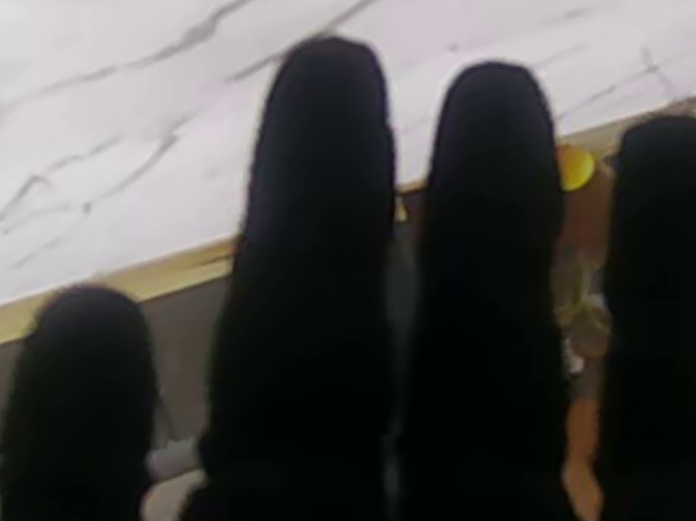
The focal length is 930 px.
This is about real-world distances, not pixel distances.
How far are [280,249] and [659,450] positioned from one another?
5.4cm

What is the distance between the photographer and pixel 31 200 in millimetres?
250

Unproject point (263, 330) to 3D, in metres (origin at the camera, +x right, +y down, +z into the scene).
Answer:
(-0.010, 0.008, 0.117)

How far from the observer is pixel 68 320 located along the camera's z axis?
0.479 ft

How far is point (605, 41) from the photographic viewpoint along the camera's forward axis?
0.820 ft

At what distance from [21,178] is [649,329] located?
16.1cm

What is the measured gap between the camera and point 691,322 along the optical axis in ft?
0.395

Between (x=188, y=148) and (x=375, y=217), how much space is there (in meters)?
0.133

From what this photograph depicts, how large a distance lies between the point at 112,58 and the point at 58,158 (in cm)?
5.3

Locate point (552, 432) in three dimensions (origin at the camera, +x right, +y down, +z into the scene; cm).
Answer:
(2.5, 2.0, 10.9)

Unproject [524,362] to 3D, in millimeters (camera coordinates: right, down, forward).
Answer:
(22, 12, 111)

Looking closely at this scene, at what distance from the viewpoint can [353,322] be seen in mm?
116

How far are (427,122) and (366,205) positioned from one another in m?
0.168

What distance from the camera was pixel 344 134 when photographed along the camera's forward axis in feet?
0.391

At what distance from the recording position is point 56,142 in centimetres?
21.2

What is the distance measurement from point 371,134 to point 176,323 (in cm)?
49.6

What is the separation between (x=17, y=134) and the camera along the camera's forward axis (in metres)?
0.202

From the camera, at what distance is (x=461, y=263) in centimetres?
11.6
